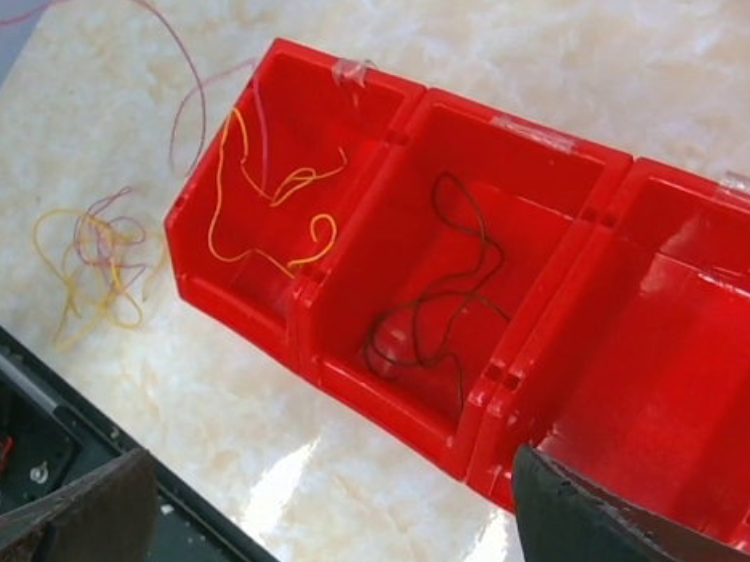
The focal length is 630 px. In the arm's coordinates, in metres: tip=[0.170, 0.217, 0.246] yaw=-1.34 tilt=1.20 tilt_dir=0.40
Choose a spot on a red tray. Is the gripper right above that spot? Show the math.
Red tray: pixel (683, 370)
Going straight down, the gripper lands at: (500, 519)
Gap right in the picture ≈ 0.104 m
Gap up in the picture ≈ 0.075 m
Picture right, in the arm's axes = (cos(yaw), sin(yaw)) = (cos(-1.34), sin(-1.34)) = (0.229, -0.973)
Picture up, in the arm's axes = (-sin(yaw), cos(yaw)) = (0.973, 0.229)
Move = gap right × picture right + gap up × picture up = 0.104 × (0.229, -0.973) + 0.075 × (0.973, 0.229) = (0.097, -0.084) m
Target = tip + move = (0.170, 0.217) + (0.097, -0.084) = (0.267, 0.133) m
Distance to move = √(0.097² + (-0.084)²) = 0.128 m
Lined up (within 0.02 m)? 0.128 ≥ 0.02, so no
